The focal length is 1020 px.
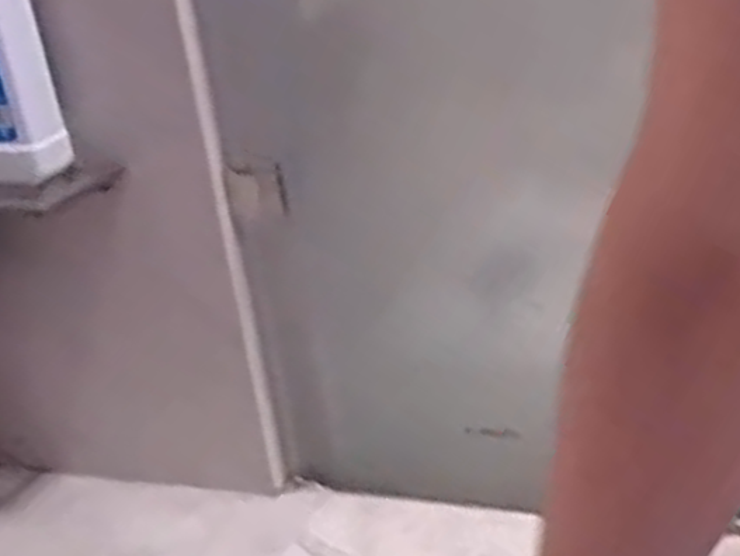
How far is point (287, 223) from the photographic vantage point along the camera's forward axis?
2.936 ft

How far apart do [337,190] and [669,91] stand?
68.3 cm

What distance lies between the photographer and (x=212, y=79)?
2.578 feet

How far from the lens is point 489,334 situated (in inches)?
44.24

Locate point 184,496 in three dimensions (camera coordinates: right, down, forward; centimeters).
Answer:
(-16.4, 19.8, 96.2)

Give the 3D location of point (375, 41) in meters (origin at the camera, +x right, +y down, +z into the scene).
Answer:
(0.008, -0.244, 1.060)

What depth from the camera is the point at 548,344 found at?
116.3 cm

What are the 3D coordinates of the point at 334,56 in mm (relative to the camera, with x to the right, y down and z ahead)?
(-31, -211, 989)

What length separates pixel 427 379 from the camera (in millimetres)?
1039

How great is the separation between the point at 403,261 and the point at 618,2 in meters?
0.626

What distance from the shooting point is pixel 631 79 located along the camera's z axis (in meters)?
1.403

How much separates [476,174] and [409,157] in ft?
0.460

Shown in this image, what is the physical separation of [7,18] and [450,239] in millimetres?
514

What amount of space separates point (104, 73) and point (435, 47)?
419 mm

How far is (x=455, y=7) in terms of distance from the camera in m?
1.195

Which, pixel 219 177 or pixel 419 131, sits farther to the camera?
pixel 419 131

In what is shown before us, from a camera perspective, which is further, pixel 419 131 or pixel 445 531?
pixel 419 131

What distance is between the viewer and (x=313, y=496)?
2.976 ft

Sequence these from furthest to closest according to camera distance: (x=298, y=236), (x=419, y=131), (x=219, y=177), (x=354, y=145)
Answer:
(x=419, y=131) → (x=354, y=145) → (x=298, y=236) → (x=219, y=177)

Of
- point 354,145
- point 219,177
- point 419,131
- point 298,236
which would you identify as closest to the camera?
point 219,177

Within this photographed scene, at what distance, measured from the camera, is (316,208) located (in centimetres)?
93.0

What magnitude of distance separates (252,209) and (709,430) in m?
0.571
